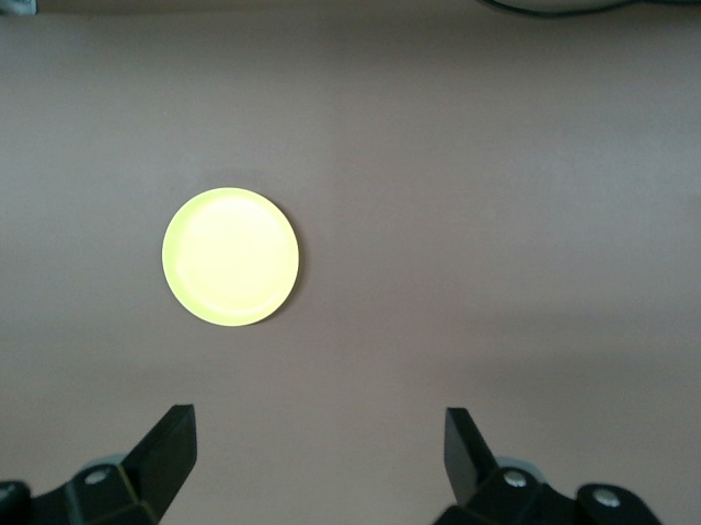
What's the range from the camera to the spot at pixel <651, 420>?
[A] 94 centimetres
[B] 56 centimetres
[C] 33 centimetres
B
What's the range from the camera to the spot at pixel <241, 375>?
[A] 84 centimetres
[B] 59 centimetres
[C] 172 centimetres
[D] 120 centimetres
B
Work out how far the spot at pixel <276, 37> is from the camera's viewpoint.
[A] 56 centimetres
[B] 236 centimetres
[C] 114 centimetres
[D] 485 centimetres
A
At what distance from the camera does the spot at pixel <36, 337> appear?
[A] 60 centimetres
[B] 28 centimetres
A
